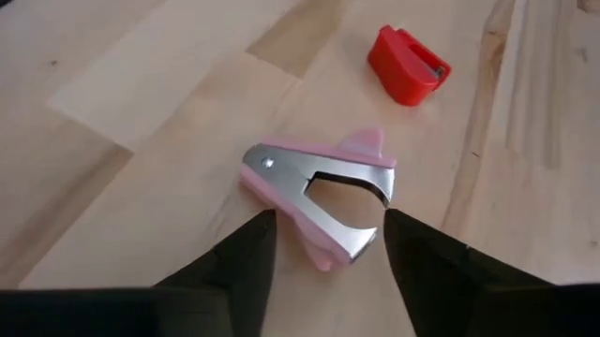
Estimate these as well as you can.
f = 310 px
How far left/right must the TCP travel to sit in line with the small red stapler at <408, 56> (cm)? Lining my fingers up with the small red stapler at <408, 56> takes a sideways move of 3.6 centimetres to the right.
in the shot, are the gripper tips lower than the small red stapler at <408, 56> Yes.
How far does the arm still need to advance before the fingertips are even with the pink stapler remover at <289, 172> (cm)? The axial distance from the jaws to the pink stapler remover at <289, 172> is 0.7 centimetres.
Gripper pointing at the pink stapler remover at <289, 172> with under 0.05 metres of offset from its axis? yes
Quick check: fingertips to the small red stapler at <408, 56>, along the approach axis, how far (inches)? Along where the gripper points, the separation between its tips and the small red stapler at <408, 56> is 2.2 inches.
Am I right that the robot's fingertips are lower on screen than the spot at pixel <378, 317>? No.
